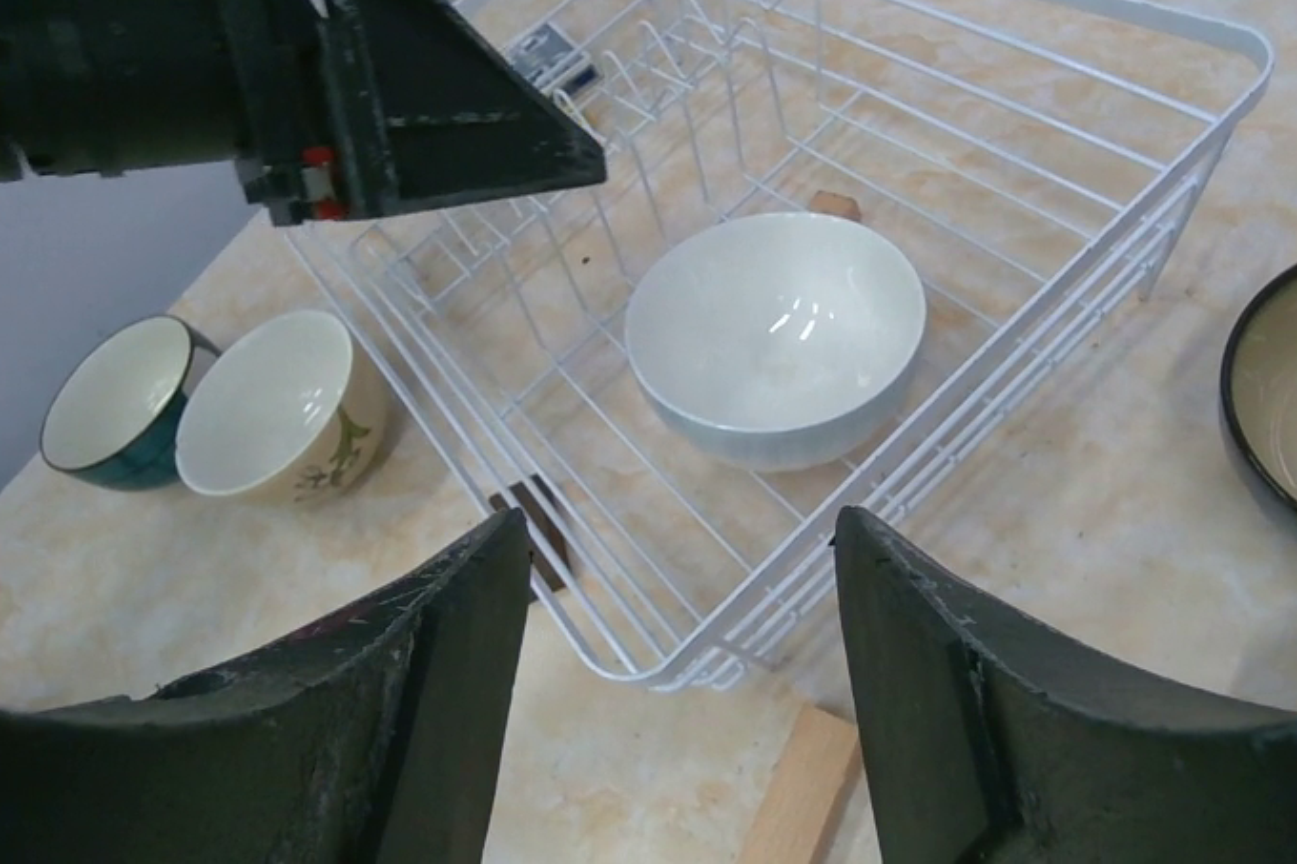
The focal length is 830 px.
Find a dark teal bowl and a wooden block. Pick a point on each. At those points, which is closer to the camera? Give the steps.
Dark teal bowl: at (117, 407), depth ≈ 50.9 cm
Wooden block: at (813, 777), depth ≈ 30.3 cm
Compare the depths: 30.3 < 50.9
Closer to the camera: wooden block
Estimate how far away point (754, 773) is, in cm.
32.5
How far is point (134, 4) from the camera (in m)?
0.209
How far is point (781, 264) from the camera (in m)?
0.361
